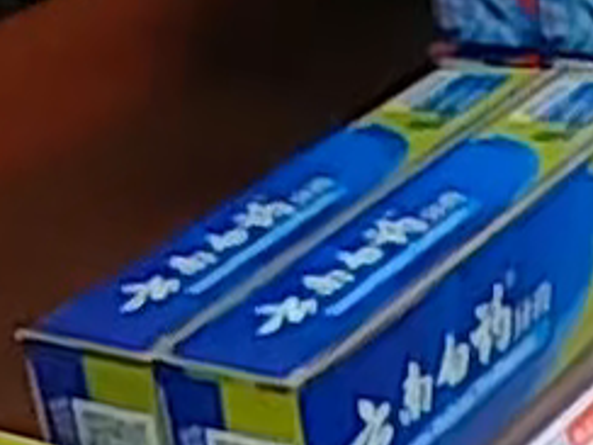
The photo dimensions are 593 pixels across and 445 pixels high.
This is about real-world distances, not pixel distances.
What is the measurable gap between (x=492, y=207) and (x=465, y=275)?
0.107ft

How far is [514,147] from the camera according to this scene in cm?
49.7

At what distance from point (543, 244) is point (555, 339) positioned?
25 mm

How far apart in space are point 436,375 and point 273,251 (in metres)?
0.05

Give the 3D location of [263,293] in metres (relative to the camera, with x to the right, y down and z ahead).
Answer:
(-0.008, 0.017, 0.436)

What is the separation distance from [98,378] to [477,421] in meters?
0.09

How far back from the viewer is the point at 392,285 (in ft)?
1.40

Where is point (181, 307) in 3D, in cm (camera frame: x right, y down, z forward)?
(-2.7, 2.0, 43.8)

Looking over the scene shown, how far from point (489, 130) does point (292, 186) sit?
0.204 feet

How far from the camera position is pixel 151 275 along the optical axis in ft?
1.47

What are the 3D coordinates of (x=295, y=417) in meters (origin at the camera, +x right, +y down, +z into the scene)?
(0.000, 0.041, 0.392)

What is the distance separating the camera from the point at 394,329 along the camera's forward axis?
0.41 metres

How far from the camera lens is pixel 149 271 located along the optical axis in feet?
1.47

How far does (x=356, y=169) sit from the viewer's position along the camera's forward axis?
492 mm

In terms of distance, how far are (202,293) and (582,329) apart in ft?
0.34

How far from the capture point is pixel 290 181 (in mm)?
488

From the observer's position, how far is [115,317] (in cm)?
43.6

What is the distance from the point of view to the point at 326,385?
39.8 centimetres
